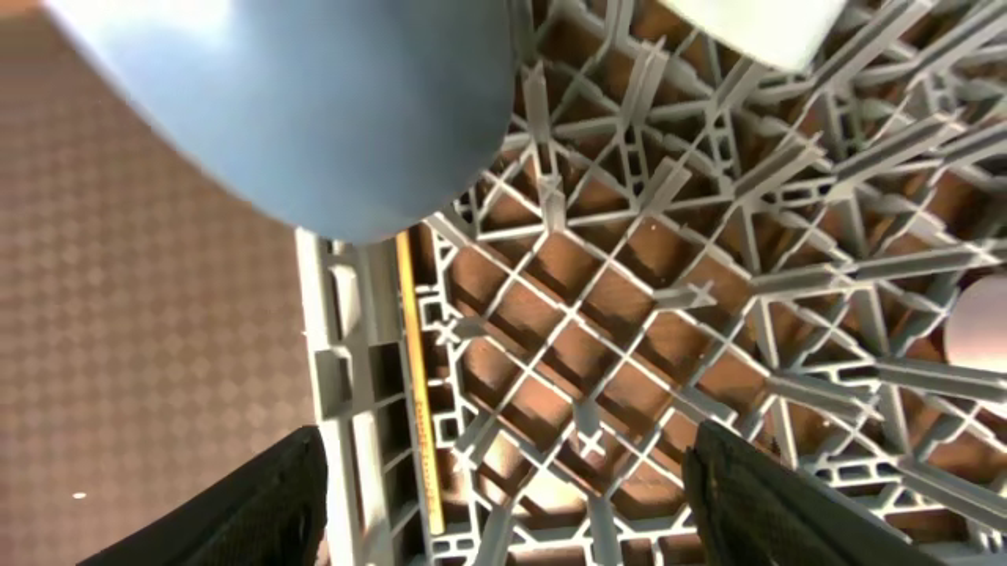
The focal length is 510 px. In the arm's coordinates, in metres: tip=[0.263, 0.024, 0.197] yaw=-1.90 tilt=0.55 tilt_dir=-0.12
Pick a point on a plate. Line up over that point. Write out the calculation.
Plate: at (346, 109)
Spot straight below the gripper: (542, 380)
Error right in the image ≈ -0.038 m
Error up in the image ≈ 0.077 m
Image right, in the arm's axes = (cos(yaw), sin(yaw)) = (cos(-1.90), sin(-1.90)) = (-0.323, -0.946)
Image up, in the arm's axes = (-sin(yaw), cos(yaw)) = (0.946, -0.323)
Move = error right × image right + error up × image up = -0.038 × (-0.323, -0.946) + 0.077 × (0.946, -0.323) = (0.085, 0.011) m
Goal = tip + move = (0.263, 0.024) + (0.085, 0.011) = (0.348, 0.035) m
Distance to move = √(0.085² + 0.011²) = 0.086 m
Lined up to begin with (within 0.02 m)? 0.086 ≥ 0.02, so no
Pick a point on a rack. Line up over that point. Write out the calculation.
Rack: at (354, 392)
Spot straight below the gripper: (542, 380)
Error right in the image ≈ -0.084 m
Error up in the image ≈ -0.002 m
Image right, in the arm's axes = (cos(yaw), sin(yaw)) = (cos(-1.90), sin(-1.90)) = (-0.323, -0.946)
Image up, in the arm's axes = (-sin(yaw), cos(yaw)) = (0.946, -0.323)
Move = error right × image right + error up × image up = -0.084 × (-0.323, -0.946) + (-0.002) × (0.946, -0.323) = (0.025, 0.080) m
Goal = tip + move = (0.263, 0.024) + (0.025, 0.080) = (0.288, 0.104) m
Distance to move = √(0.025² + 0.080²) = 0.084 m
Lined up to begin with (within 0.02 m)? 0.084 ≥ 0.02, so no
